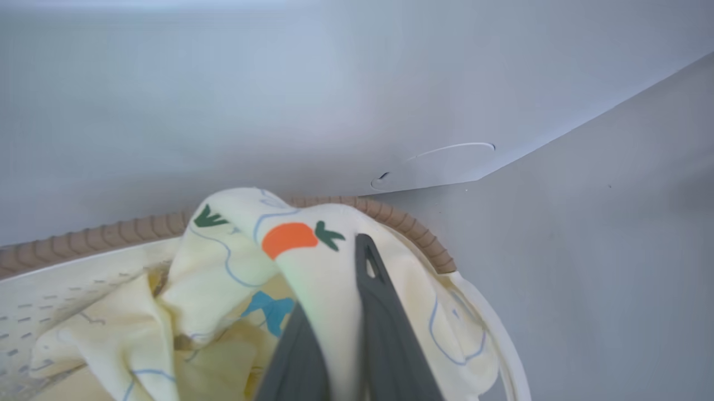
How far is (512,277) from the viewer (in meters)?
0.343

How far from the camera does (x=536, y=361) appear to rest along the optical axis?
12.65 inches

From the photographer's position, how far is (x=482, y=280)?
0.328 m

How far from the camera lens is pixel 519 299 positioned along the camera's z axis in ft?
1.106

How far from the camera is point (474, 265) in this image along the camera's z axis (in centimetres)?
33.1

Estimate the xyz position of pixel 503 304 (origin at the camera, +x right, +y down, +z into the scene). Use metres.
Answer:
(0.179, 0.134, 0.328)

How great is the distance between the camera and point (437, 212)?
13.11 inches

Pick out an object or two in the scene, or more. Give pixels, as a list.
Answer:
- fabric [234, 245]

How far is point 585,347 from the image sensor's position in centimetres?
34.8

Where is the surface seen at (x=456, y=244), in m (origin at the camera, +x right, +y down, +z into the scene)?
(0.121, 0.062, 0.329)

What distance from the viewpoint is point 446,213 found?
1.105 feet
